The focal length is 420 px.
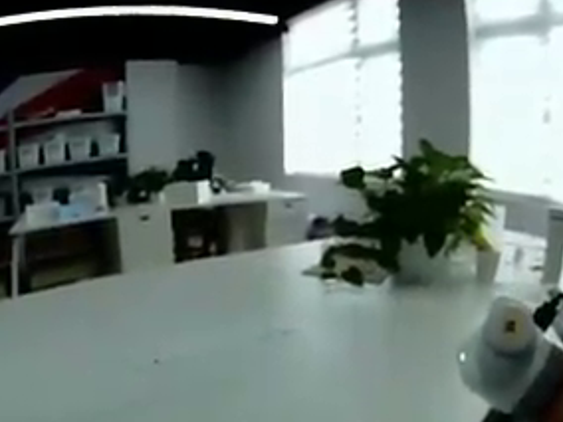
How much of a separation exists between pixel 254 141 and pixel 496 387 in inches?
206.41

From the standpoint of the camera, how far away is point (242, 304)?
0.874 m

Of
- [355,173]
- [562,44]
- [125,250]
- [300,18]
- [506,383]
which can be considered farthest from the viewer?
[300,18]

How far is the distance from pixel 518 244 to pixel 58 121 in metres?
5.132

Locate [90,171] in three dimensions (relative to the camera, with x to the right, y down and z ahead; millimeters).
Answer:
(-2402, -615, 4980)

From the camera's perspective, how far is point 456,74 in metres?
2.711

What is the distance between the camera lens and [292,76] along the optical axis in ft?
14.993

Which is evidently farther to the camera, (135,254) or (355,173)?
(135,254)

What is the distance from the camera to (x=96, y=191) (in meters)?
3.192

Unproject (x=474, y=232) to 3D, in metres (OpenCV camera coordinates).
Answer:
(0.502, 0.035, 1.017)

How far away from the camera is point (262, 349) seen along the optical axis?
0.647 m

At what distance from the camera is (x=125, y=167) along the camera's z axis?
521.6 cm

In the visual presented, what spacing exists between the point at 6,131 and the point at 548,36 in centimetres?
563.4

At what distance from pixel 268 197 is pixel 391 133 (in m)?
1.162

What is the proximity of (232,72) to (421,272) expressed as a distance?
5234 mm

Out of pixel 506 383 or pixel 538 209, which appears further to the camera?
pixel 538 209

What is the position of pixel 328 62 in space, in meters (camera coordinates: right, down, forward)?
(0.458, -1.522, 4.045)

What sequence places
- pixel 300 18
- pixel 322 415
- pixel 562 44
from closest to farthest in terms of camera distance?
pixel 322 415 < pixel 562 44 < pixel 300 18

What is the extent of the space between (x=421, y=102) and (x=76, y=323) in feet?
9.480

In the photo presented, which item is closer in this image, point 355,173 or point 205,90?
point 355,173

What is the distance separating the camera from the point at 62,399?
0.484m

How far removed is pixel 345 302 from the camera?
88.0 centimetres

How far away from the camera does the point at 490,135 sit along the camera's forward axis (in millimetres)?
2592
